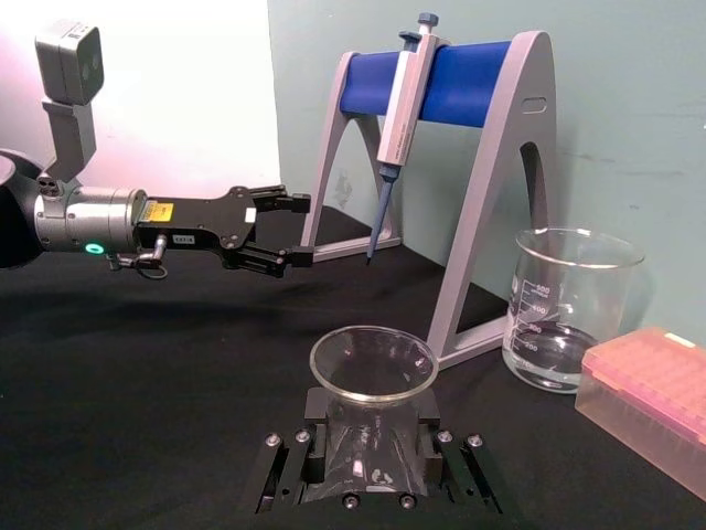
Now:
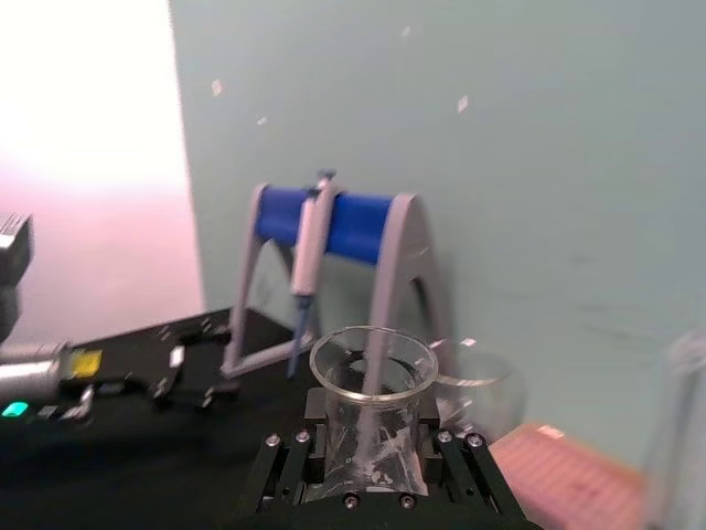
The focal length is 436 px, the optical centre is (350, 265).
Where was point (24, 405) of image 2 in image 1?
[101, 248]
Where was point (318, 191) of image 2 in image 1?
[417, 38]
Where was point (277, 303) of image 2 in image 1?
[356, 200]
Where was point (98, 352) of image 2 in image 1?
[171, 204]
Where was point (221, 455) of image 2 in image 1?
[291, 329]
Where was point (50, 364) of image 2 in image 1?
[124, 208]
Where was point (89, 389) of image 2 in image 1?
[162, 238]
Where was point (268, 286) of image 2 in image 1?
[348, 182]
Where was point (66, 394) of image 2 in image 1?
[140, 245]
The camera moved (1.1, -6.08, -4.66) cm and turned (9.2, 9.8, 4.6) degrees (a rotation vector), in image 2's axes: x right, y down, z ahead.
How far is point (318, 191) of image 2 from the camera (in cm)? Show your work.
Match in image 1: (417, 38)
Lens distortion: small
With the camera's turn undone = (417, 38) rotated by (-9.2, -9.8, -4.6) degrees = (326, 121)
Shift in y = 121 - 191 = -70 px
Pixels from centre = 121 - 265 = -144 px
Depth = (focal length * move down - pixels from centre * move ahead) / shift = (436 * (-6.08) - (-144) * (-4.66)) / (-70) = (-2650.88 - 671.04) / (-70) = -3321.92 / (-70) = 47.5 cm
